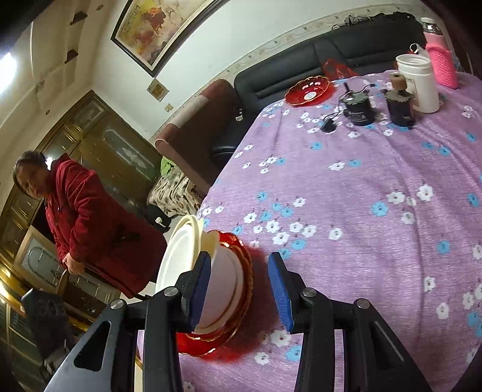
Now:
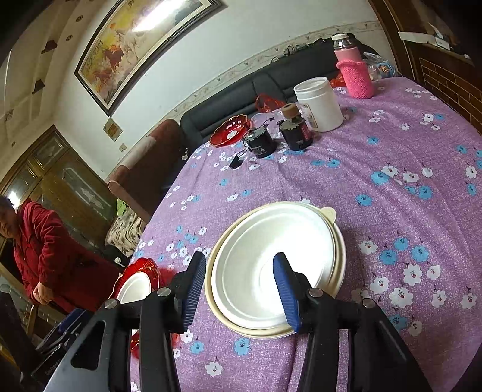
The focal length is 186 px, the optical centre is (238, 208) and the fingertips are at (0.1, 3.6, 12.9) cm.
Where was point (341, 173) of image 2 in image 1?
[452, 164]
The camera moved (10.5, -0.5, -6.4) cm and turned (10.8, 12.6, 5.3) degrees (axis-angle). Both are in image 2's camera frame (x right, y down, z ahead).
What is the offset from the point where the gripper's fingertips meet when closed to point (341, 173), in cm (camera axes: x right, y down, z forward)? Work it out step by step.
Match in image 1: (452, 164)
Lens distortion: too large to triangulate
Estimated depth ≈ 25.2 cm
Right of the camera ≈ 16.1 cm
Down from the camera ≈ -5.4 cm
Offset = (right, down, depth) - fingertips = (16.1, -5.4, 25.2) - (0.1, 3.6, 12.9) = (16.0, -9.0, 12.3) cm
If I closed now, would that point be between the fingertips? no
